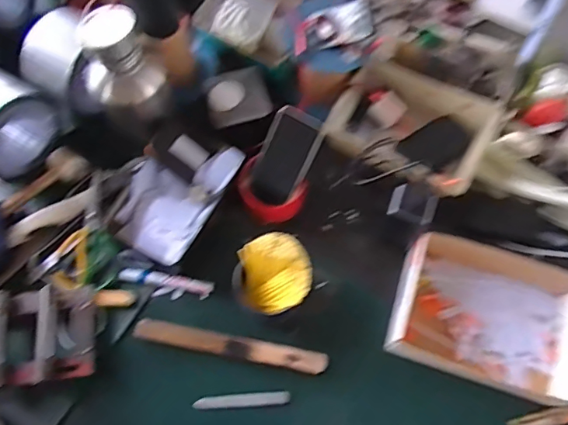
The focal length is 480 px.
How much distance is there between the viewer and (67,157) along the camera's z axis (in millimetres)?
780

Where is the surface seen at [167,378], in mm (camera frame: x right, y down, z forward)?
(-172, 246, 709)

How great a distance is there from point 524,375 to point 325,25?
1.937 feet

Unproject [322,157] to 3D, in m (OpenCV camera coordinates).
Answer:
(0.066, -0.095, 0.839)

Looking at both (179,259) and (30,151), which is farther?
(30,151)

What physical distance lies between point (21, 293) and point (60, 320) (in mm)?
81

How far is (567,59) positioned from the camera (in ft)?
2.604

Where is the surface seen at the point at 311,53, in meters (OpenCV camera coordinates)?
(0.044, -0.251, 0.764)

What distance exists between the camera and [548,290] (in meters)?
0.772

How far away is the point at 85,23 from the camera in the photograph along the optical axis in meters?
0.651

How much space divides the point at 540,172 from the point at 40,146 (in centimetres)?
83.3

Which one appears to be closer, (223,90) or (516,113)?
(516,113)

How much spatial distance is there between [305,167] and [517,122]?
0.335 metres

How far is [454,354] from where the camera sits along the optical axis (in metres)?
0.711

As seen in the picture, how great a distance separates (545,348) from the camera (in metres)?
0.713

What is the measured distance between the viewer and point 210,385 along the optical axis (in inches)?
28.20

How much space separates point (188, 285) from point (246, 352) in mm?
140

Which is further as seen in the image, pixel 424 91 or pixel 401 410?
pixel 424 91

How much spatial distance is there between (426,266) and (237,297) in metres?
0.302

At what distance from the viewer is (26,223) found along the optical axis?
76.5 cm

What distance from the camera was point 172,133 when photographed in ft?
2.541
